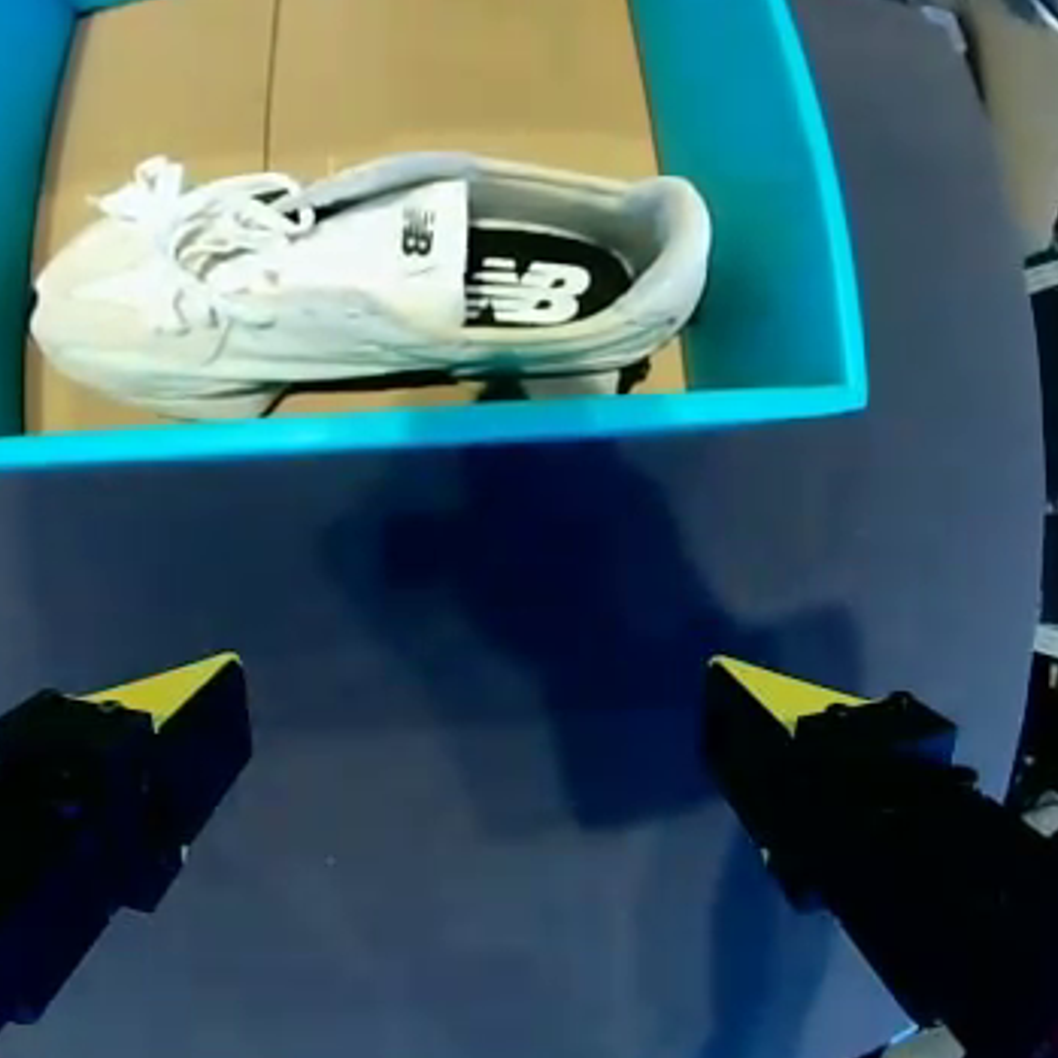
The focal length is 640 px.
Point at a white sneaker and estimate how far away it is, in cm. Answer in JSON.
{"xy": [207, 298], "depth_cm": 20.9}
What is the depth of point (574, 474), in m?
0.310
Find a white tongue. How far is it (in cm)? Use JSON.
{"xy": [395, 250], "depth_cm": 20.5}
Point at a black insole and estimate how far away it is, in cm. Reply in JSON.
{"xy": [532, 280], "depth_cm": 26.3}
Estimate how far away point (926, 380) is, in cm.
32.8
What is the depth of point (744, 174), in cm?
23.0
